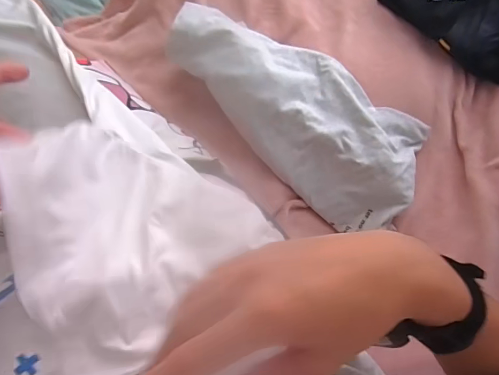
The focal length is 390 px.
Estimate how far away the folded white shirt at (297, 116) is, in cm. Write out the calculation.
Opposite edges: (171, 25), (413, 199)
Physical span ~ 36.4 cm
Span in pixels = sqrt((413 - 171)**2 + (199 - 25)**2) = 298 px
Distance from the camera = focal length * physical span / span in pixels = 390 * 36.4 / 298 = 47.6 cm
